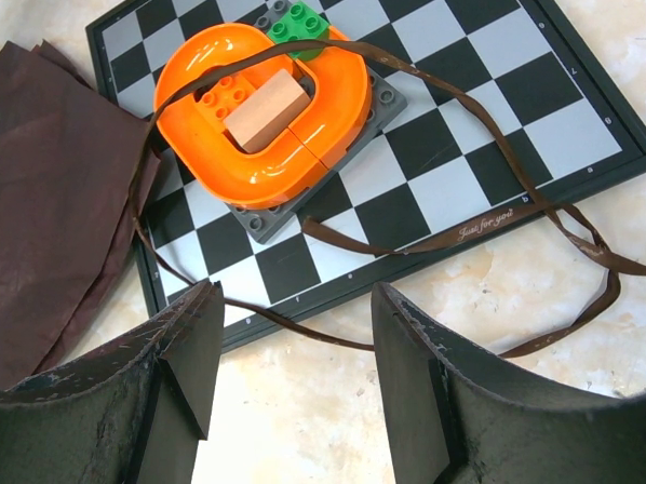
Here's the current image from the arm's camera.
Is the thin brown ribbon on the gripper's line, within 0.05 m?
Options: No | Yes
No
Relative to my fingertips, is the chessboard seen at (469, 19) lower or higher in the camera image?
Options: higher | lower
higher
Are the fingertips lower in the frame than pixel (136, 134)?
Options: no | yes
yes
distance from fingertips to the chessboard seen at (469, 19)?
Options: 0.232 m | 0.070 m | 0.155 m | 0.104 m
0.232 m
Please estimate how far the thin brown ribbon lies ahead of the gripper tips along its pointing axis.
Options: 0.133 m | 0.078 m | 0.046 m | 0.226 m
0.078 m
